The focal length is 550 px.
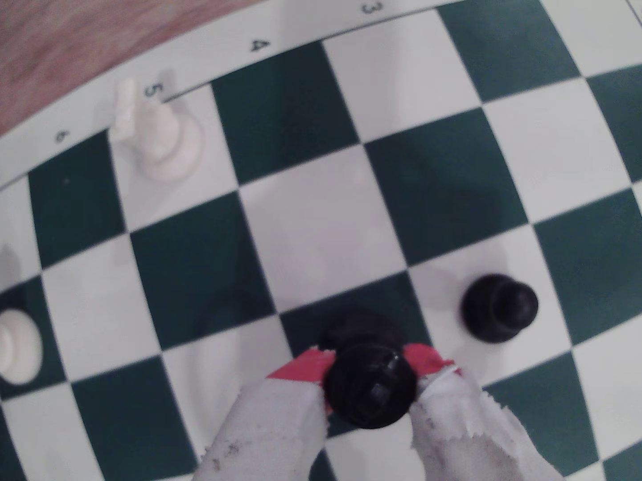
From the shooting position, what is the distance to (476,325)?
0.137 m

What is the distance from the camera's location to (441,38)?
159 mm

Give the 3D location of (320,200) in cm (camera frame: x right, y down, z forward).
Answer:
(0.0, -1.1, 15.5)

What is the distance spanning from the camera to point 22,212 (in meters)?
0.168

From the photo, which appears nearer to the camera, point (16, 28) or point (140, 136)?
point (140, 136)

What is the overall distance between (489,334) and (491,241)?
0.092ft

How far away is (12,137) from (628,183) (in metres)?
0.216

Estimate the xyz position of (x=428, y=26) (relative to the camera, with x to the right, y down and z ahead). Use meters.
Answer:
(0.033, -0.068, 0.160)

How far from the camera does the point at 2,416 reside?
157 millimetres

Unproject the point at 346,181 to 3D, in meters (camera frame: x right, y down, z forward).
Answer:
(0.007, -0.017, 0.155)

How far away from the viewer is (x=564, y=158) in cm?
14.9

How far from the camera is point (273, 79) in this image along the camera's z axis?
0.535 feet

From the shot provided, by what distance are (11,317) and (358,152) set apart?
0.126 metres

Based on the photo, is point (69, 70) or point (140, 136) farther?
point (69, 70)

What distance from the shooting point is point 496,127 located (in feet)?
0.502

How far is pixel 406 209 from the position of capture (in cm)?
15.2

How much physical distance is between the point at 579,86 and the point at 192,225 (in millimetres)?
128

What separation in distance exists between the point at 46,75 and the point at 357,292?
0.143 metres

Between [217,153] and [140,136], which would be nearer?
[140,136]

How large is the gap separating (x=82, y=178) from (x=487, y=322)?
0.133 metres

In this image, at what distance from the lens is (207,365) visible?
0.498ft

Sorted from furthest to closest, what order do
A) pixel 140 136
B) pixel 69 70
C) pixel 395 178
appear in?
1. pixel 69 70
2. pixel 395 178
3. pixel 140 136

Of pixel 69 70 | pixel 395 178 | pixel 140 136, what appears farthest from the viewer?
pixel 69 70
